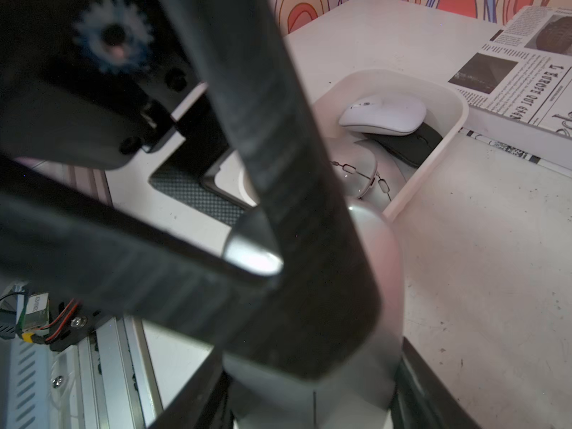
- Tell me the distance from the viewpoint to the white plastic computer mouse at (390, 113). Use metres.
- approximately 0.297 metres
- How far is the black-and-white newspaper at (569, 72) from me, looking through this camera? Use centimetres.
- approximately 28.8 centimetres
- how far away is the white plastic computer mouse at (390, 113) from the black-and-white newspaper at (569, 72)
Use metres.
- approximately 0.216 metres
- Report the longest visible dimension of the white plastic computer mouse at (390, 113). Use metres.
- approximately 0.102 metres
